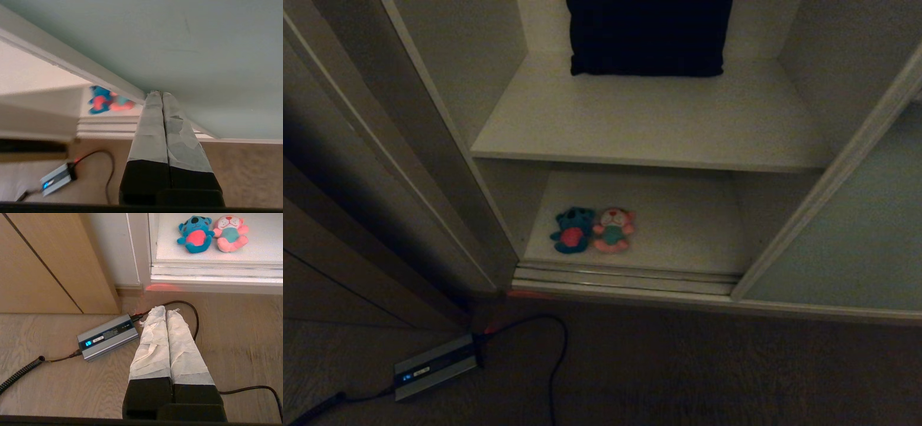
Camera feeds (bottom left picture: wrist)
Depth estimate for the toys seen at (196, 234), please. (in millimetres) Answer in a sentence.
The range from the camera to the toys seen at (196, 234) is 795 millimetres.
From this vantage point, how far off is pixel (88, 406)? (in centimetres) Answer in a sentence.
Pixel (88, 406) lies at roughly 70.3 centimetres from the camera.
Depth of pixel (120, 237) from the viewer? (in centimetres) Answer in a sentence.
Pixel (120, 237) is at a depth of 60.4 centimetres.
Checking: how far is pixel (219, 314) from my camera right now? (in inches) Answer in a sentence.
Pixel (219, 314) is at a depth of 31.7 inches.
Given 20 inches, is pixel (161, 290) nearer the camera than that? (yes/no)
No.
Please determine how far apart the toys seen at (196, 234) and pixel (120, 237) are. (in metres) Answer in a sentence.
The toys seen at (196, 234) and pixel (120, 237) sit about 0.362 metres from each other.
